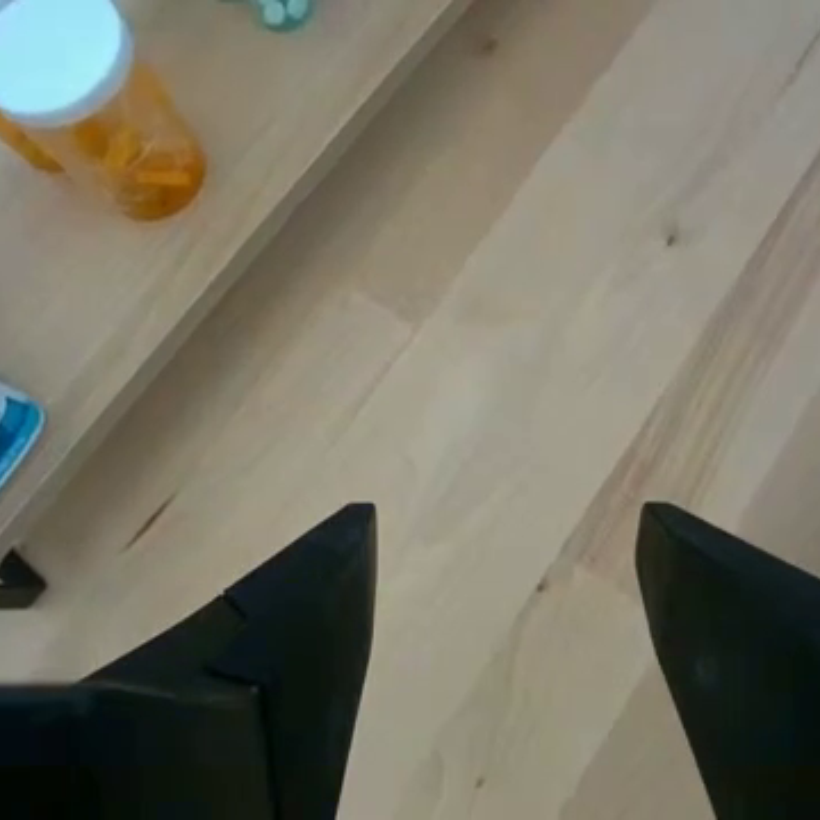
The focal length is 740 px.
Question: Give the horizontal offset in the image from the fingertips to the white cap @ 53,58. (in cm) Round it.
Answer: Left by 12 cm

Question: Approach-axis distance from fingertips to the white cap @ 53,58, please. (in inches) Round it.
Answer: About 5 in

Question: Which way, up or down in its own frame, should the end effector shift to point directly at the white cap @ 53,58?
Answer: Up

